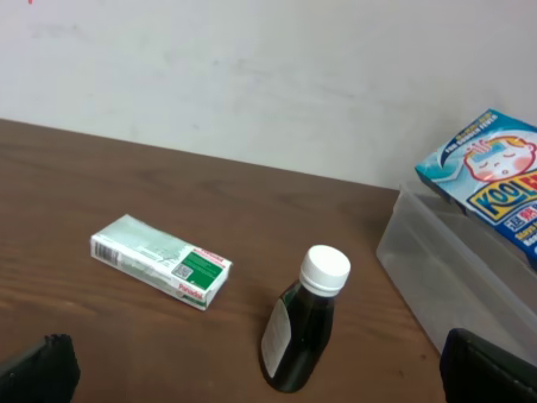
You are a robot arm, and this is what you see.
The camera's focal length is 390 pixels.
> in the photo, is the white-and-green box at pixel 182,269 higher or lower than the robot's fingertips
higher
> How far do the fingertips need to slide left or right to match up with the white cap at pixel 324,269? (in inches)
right by 2
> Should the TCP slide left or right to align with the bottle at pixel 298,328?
right
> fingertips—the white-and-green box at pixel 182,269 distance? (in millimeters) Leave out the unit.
247
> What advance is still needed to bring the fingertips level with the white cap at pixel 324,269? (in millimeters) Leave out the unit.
133
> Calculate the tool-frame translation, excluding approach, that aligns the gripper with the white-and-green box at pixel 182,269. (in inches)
left by 2 / down by 5
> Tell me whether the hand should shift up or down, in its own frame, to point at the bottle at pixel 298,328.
down
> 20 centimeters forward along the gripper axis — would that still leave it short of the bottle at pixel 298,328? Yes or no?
no
